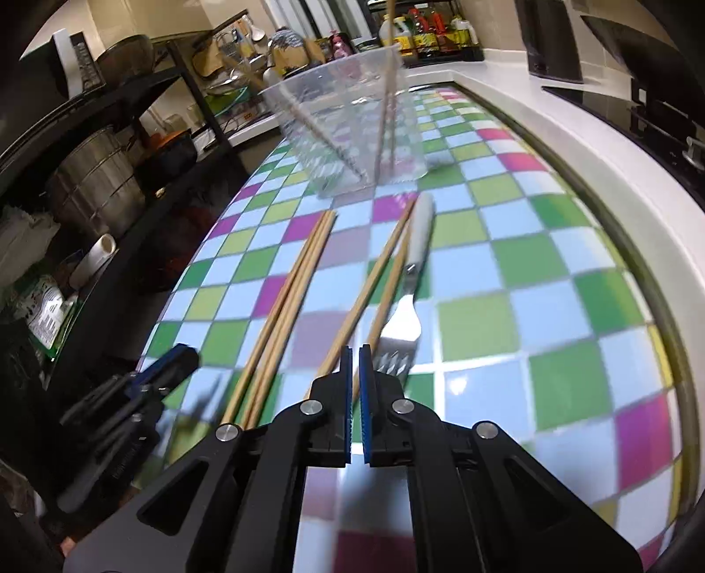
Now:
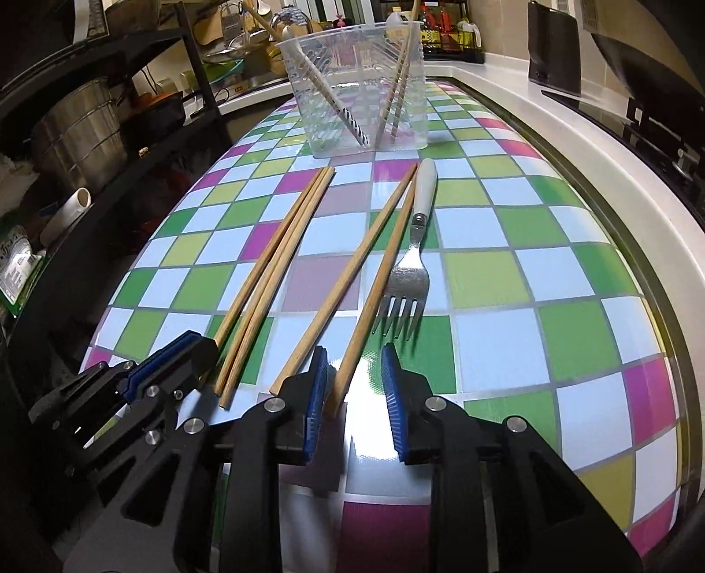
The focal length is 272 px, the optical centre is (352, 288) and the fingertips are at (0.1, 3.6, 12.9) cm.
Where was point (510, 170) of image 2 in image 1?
[510, 192]
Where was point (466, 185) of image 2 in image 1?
[464, 218]
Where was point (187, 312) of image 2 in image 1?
[211, 366]
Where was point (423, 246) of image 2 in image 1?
[416, 296]
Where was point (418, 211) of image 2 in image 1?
[411, 261]
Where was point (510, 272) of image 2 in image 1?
[502, 319]
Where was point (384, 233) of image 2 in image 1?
[379, 285]
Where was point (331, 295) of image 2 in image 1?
[331, 352]
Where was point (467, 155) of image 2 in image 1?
[467, 180]
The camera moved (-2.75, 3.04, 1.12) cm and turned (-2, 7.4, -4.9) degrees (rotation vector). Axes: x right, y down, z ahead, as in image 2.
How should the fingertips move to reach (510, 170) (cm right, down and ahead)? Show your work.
Match in image 1: (510, 192)
Lens distortion: too large to triangulate
Estimated depth: about 21.8 cm
Right of the camera: about 15.8 cm
Down from the camera: about -11.8 cm
From the fingertips = (right, down, depth) - fingertips = (15.8, -11.8, 21.8) - (0.1, 3.6, 12.9) = (15.7, -15.4, 8.9) cm
Would closing now pinch that exact spot? no
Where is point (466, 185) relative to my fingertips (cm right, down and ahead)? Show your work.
Match in image 1: (464, 218)
Lens distortion: too large to triangulate
Estimated depth: about 21.4 cm
Right of the camera: about 10.2 cm
Down from the camera: about -9.2 cm
From the fingertips = (right, down, depth) - fingertips = (10.2, -9.2, 21.4) - (0.1, 3.6, 12.9) = (10.1, -12.8, 8.5) cm
Would closing now pinch that exact spot? no
